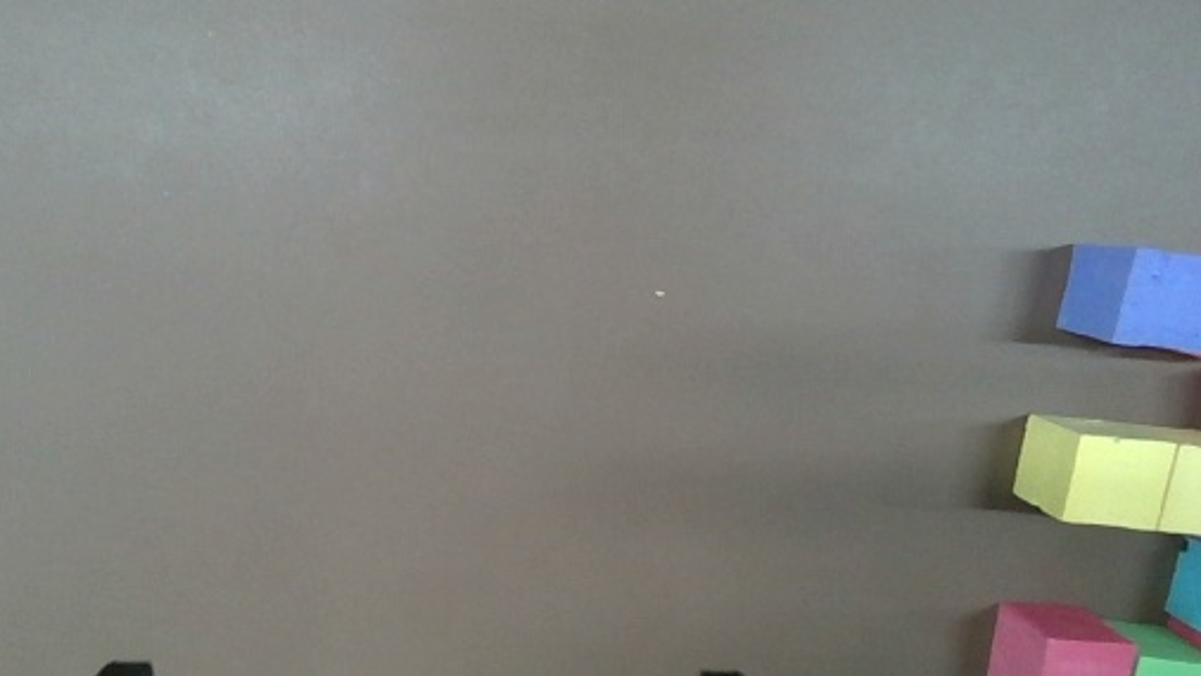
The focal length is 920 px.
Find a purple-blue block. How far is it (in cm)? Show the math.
Pixel: (1133, 297)
Opposite edges: (1138, 345), (1150, 251)
Size in pixels = √((1150 − 1138)² + (345 − 251)²) = 95 px
Actual size ≈ 5.7 cm
Depth = focal length × actual size / size in pixels = 920 × 5.7 / 95 = 55.2 cm
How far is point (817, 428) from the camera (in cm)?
63.8
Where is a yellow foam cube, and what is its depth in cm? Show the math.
Pixel: (1085, 470)
Opposite edges: (1089, 522), (1102, 423)
Size in pixels = √((1102 − 1089)² + (522 − 423)²) = 100 px
Actual size ≈ 6.4 cm
Depth = focal length × actual size / size in pixels = 920 × 6.4 / 100 = 58.9 cm
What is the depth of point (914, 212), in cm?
61.0
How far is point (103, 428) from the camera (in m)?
0.65
